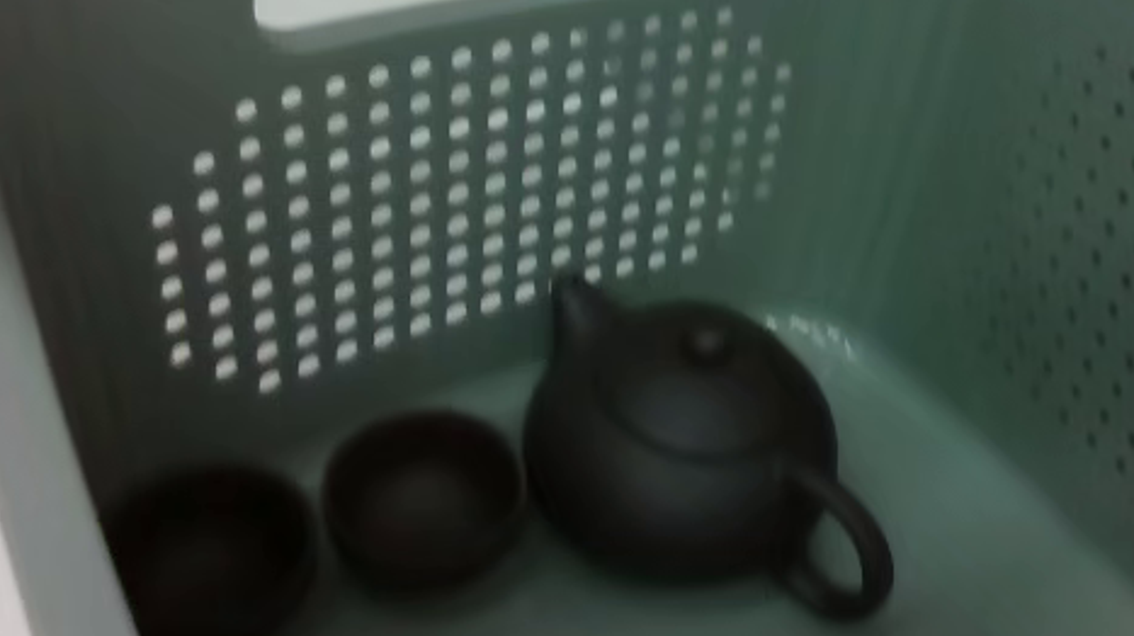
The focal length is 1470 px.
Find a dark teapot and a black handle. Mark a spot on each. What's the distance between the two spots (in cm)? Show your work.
Dark teapot: at (678, 433), depth ≈ 35.4 cm
Black handle: at (841, 603), depth ≈ 36.9 cm
Difference across the image ≈ 6.0 cm
Depth difference = 36.9 − 35.4 = 1.5 cm
Total distance = √(difference across the image² + depth difference²) = √(6.0² + 1.5²) = 6.2 cm
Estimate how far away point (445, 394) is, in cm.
40.1
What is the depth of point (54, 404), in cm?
20.0
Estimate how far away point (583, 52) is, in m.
0.361
